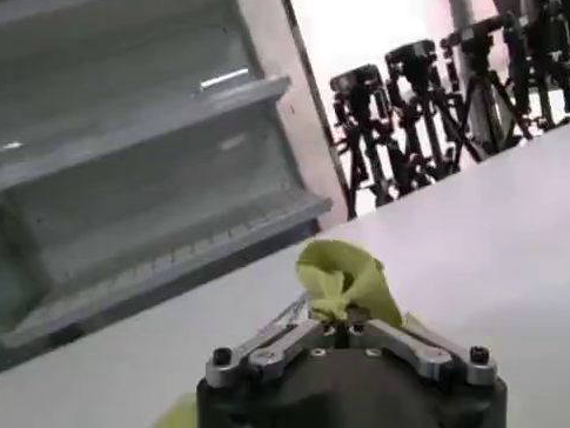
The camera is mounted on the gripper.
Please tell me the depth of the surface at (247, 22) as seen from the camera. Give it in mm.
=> 1399 millimeters
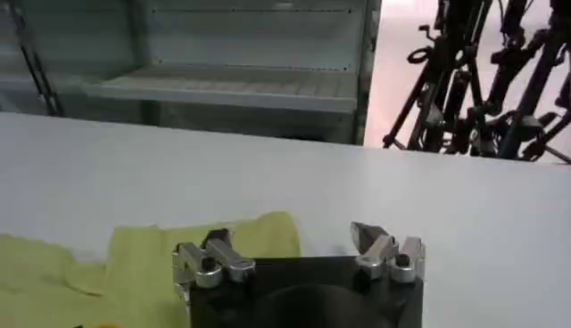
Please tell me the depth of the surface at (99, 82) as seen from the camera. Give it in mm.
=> 1028 millimeters
